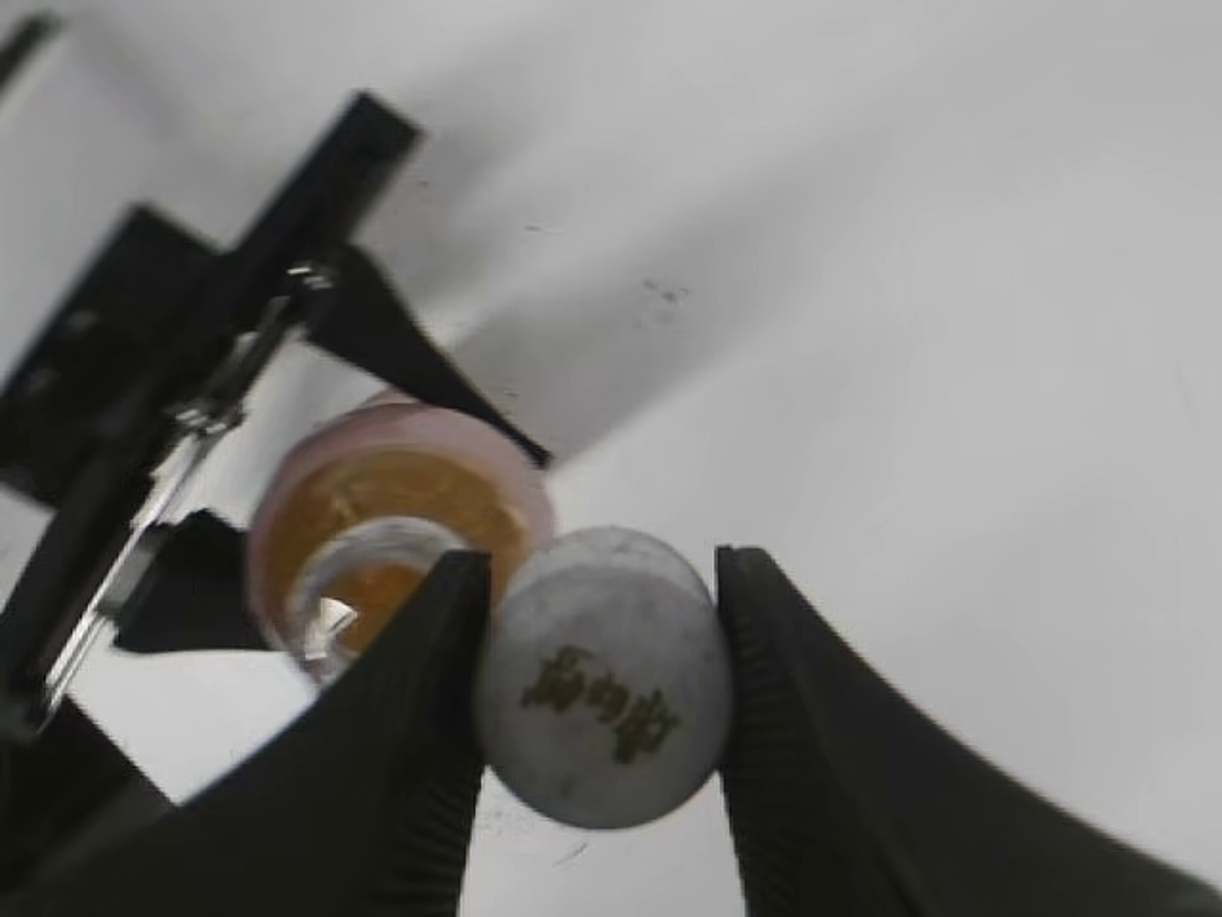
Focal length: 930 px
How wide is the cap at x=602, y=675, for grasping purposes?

28 millimeters

